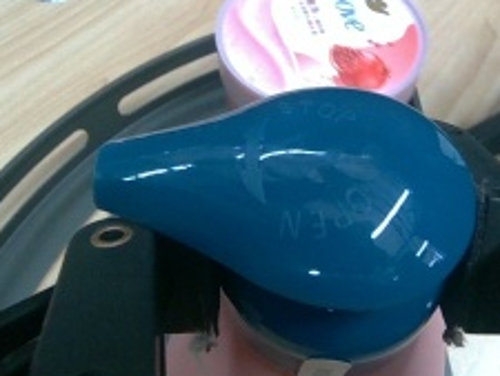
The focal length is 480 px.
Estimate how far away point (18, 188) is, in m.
0.25
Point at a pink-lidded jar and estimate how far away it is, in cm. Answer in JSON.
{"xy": [318, 25], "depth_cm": 22.1}
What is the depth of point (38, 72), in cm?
30.0
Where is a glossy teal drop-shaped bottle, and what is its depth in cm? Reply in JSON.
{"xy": [312, 188], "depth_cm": 7.4}
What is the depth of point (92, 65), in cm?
30.4
